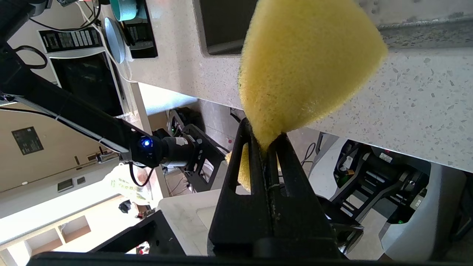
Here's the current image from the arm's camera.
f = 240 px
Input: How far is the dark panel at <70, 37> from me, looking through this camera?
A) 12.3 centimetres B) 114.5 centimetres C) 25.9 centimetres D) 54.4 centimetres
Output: B) 114.5 centimetres
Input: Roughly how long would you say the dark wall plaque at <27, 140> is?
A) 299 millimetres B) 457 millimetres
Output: A) 299 millimetres
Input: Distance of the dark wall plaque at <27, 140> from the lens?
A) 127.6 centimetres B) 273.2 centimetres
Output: B) 273.2 centimetres
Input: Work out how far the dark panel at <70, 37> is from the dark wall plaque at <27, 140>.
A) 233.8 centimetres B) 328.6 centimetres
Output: A) 233.8 centimetres
